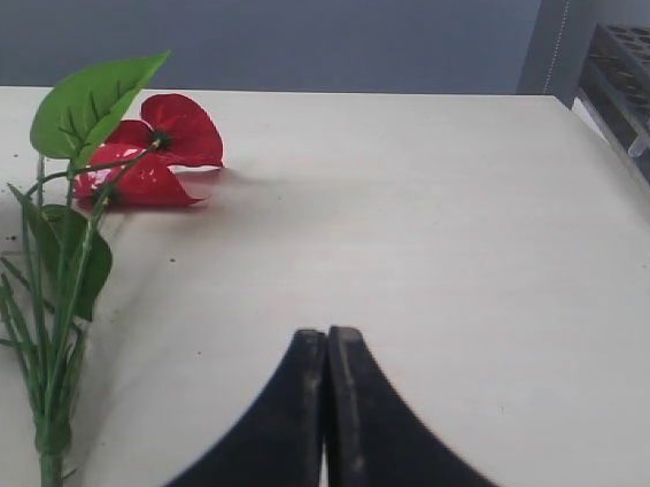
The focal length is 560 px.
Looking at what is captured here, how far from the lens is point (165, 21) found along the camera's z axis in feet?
2.974

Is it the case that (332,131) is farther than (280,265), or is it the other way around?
(332,131)

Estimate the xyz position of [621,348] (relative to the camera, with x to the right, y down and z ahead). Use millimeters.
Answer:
(192, 68, 371)

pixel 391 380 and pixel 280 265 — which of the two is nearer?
pixel 391 380

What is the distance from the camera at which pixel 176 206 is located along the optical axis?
0.468m

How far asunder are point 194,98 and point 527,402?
1.571 feet

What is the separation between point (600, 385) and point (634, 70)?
332mm

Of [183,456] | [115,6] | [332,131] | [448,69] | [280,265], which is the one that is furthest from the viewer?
[448,69]

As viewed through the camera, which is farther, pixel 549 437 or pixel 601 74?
pixel 601 74

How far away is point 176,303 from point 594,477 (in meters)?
0.264

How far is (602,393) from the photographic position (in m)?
0.342

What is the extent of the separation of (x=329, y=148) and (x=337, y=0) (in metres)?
0.491

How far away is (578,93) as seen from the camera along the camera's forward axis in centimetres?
66.2

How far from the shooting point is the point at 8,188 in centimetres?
47.7

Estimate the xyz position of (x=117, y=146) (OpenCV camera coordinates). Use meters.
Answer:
(-0.165, -0.078, 0.453)

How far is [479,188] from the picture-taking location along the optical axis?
514 mm

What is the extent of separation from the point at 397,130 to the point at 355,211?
0.166 meters

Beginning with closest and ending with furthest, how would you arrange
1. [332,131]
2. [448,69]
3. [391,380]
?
1. [391,380]
2. [332,131]
3. [448,69]

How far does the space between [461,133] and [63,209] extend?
395 millimetres

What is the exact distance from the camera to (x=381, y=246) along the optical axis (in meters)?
0.441

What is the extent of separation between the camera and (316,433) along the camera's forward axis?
0.081m

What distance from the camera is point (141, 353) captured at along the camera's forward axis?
0.347 metres

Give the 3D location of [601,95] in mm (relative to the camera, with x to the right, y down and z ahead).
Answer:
(299, -160, 608)
